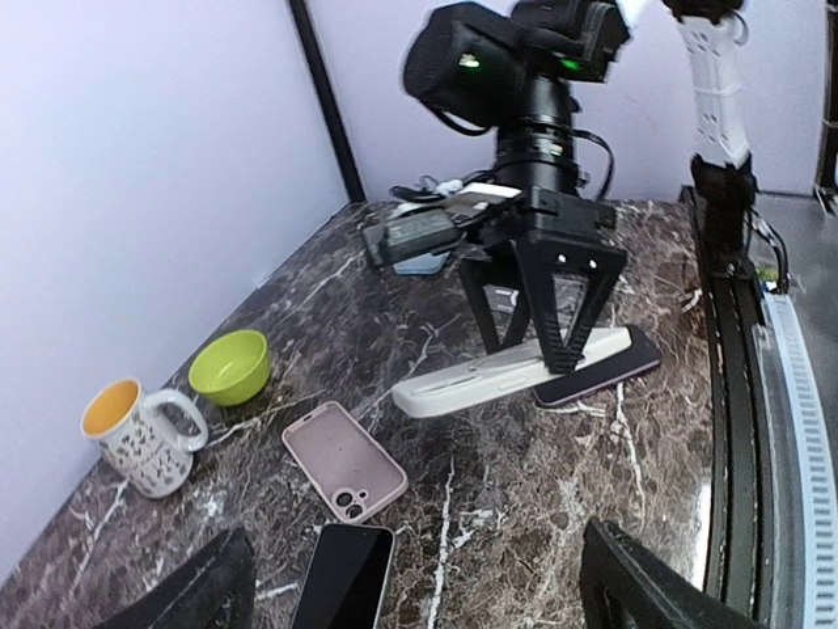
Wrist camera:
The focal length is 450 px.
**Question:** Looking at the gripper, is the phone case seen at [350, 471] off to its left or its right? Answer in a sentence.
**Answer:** To line up with the phone case seen at [350, 471], the gripper must shift left.

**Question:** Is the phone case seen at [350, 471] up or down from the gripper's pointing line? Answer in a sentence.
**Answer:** In gripper coordinates, the vertical direction toward the phone case seen at [350, 471] is down.

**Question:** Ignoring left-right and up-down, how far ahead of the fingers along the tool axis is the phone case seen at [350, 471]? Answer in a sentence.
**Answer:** For the fingertips to be even with the phone case seen at [350, 471], the arm must advance 25.8 centimetres.

